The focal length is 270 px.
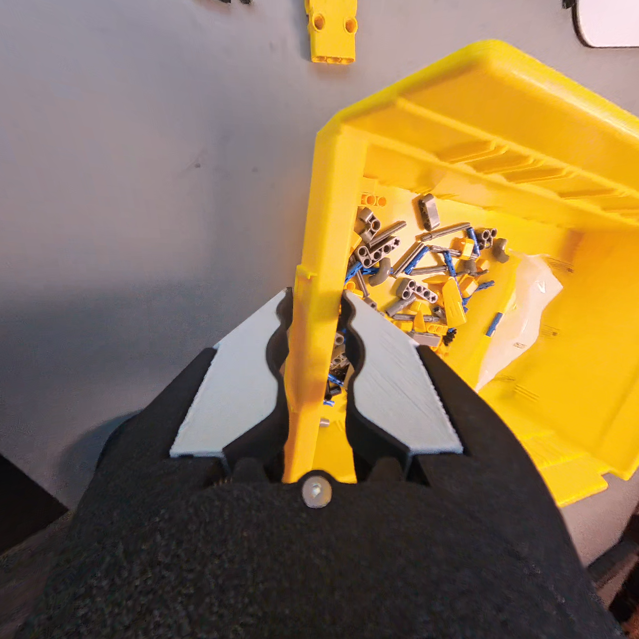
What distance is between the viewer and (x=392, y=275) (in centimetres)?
19.1

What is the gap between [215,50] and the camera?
0.122m

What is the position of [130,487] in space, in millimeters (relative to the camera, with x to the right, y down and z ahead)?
(-39, 35, 56)

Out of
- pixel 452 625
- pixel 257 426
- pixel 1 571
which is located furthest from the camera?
pixel 1 571

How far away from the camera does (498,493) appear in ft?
0.182

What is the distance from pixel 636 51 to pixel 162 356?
0.407 metres

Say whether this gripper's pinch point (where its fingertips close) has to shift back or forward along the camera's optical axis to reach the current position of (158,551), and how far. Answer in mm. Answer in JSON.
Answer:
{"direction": "back", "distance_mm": 109}

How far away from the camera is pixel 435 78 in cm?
7.3

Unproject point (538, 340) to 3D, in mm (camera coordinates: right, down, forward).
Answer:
(232, 22, 283)

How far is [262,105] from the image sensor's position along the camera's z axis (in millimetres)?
136

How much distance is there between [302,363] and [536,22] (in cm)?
25.8

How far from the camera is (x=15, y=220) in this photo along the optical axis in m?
0.119

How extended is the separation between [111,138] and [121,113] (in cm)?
1.2

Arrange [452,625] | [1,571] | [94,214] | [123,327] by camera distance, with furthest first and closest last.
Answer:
1. [1,571]
2. [123,327]
3. [94,214]
4. [452,625]

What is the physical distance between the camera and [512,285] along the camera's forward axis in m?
0.212

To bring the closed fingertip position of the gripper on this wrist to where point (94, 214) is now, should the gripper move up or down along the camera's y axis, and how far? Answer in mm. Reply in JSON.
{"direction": "up", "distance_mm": 35}

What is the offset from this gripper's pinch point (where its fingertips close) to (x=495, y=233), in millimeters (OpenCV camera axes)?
(134, -51, 51)

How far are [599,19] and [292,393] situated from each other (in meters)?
0.319

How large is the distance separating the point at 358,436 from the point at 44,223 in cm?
16.3

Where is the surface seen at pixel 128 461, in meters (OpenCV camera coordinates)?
(-0.043, 0.032, 0.060)

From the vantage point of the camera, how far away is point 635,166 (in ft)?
0.363

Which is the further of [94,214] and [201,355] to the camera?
[94,214]

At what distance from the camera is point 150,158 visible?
12.8 centimetres

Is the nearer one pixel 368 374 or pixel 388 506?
pixel 388 506

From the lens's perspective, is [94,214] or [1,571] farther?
[1,571]

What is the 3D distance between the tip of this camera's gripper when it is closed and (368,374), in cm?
7.8
